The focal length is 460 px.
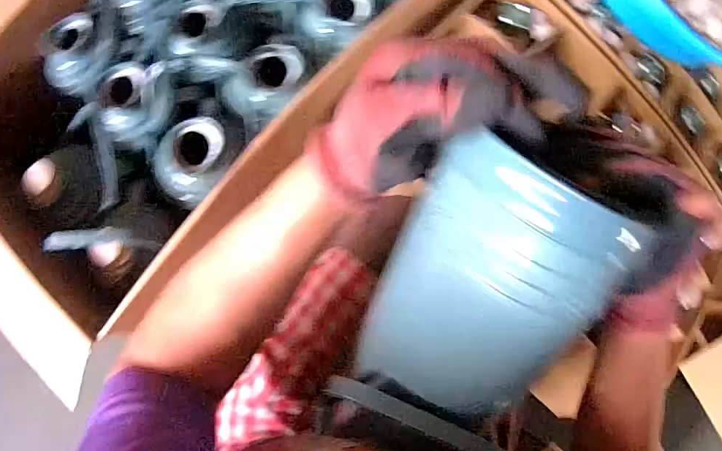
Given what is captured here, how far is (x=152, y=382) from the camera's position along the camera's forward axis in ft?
0.761

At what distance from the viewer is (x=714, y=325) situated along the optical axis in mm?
633

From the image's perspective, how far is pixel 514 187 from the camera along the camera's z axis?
0.645 feet

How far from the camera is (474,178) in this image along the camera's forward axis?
0.208m

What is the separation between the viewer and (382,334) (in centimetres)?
28.7

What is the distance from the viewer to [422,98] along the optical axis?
0.201 m

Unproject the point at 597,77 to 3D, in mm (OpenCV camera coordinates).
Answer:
(349, -227, 583)

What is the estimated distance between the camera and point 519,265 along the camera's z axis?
206 millimetres

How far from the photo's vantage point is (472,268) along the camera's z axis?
22.1cm

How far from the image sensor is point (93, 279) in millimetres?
449
